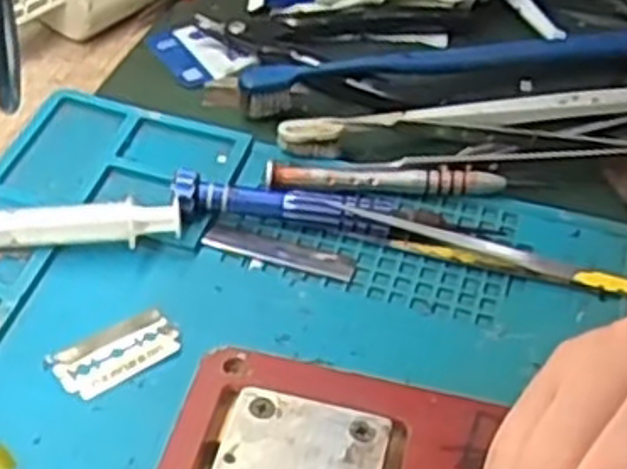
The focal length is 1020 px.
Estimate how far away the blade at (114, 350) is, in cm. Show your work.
Opposite edges: (59, 384), (175, 325)
Physical size ~ 4.4 cm
Size in pixels = sqrt((175 - 59)**2 + (384 - 325)**2) = 130 px
Distance = focal length * physical size / size in pixels = 1020 * 4.4 / 130 = 34.5 cm
